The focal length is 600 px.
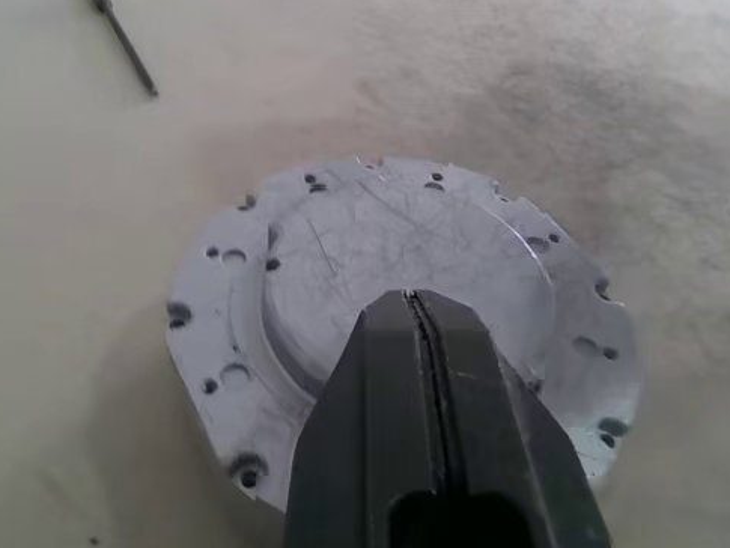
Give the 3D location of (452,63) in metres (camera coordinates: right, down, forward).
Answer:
(0.032, -0.079, 0.222)

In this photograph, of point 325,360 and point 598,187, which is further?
point 598,187

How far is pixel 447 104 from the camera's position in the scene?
20.5cm

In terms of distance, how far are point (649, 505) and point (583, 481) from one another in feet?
0.23

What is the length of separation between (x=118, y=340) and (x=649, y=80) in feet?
0.71

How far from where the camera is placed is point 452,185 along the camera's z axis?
0.14 m

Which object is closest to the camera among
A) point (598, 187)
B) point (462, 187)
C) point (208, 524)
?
point (208, 524)

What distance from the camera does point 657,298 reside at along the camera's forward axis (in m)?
0.15

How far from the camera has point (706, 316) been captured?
15.2 centimetres

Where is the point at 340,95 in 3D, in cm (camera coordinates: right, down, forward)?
(-0.8, -6.1, 20.0)

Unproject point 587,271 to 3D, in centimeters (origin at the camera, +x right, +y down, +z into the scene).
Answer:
(4.7, 0.0, 12.7)

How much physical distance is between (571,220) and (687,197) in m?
0.04

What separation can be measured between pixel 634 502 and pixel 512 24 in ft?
0.65

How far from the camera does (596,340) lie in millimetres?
117

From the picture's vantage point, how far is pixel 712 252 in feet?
0.56

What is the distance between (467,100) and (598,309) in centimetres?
11.1

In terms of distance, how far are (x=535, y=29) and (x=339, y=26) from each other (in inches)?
3.26

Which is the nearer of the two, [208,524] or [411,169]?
[208,524]

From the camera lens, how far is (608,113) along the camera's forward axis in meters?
0.21

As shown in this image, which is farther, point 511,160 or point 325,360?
point 511,160

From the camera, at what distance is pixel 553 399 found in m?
0.11

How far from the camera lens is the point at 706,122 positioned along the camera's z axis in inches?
8.56

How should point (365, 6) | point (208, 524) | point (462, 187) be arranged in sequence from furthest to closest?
point (365, 6)
point (462, 187)
point (208, 524)
